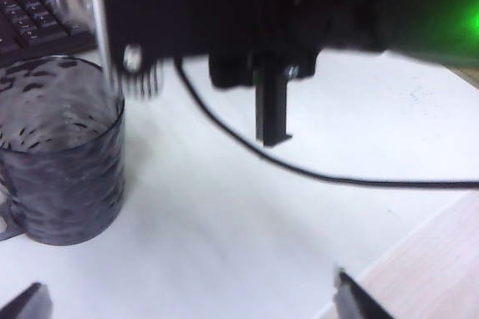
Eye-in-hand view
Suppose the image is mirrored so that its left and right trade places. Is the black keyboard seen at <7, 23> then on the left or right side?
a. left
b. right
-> b. right
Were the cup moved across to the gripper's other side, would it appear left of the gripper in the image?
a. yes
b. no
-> b. no
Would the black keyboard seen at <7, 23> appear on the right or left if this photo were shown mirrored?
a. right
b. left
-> a. right
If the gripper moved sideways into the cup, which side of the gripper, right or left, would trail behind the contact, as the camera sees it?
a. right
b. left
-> a. right
